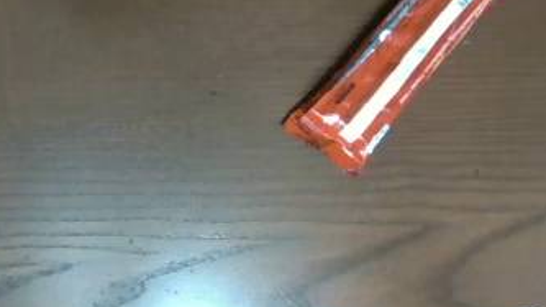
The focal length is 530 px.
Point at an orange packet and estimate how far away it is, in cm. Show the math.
Location: (343, 122)
Edges: (392, 11), (446, 57)
Apparent size = √((446 - 392)² + (57 - 11)²) = 71 px
Actual size ≈ 4.1 cm
Depth = focal length × actual size / apparent size = 530 × 4.1 / 71 = 30.6 cm
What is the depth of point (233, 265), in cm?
30.9
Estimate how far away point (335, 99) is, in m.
0.29
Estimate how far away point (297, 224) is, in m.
0.32
